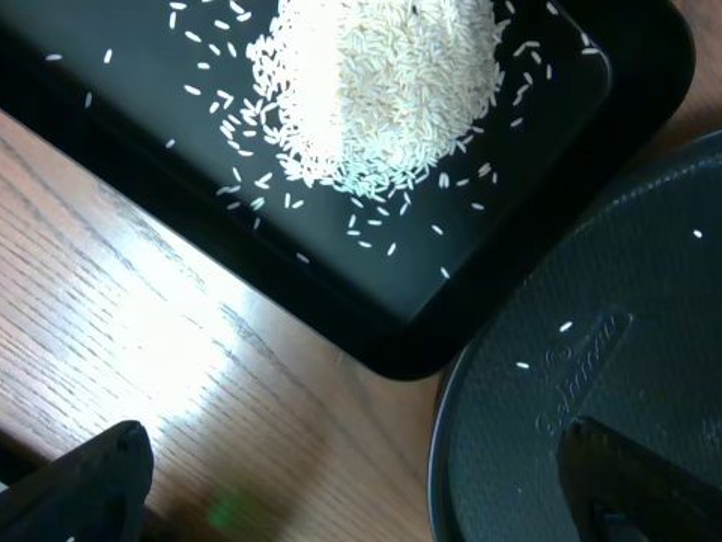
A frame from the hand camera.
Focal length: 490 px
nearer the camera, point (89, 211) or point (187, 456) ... Point (89, 211).
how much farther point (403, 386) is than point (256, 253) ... 36 mm.
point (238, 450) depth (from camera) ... 267 mm.
